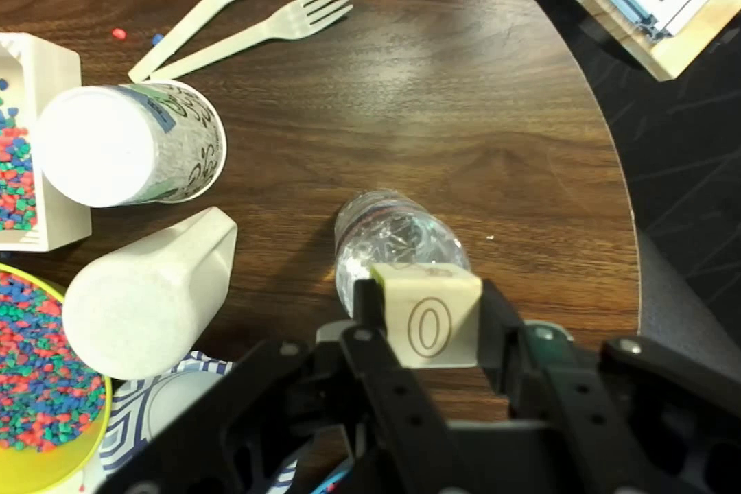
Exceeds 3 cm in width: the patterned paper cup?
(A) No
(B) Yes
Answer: (B)
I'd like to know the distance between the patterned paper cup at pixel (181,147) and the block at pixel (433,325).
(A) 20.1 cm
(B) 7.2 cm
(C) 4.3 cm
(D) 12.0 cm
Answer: (A)
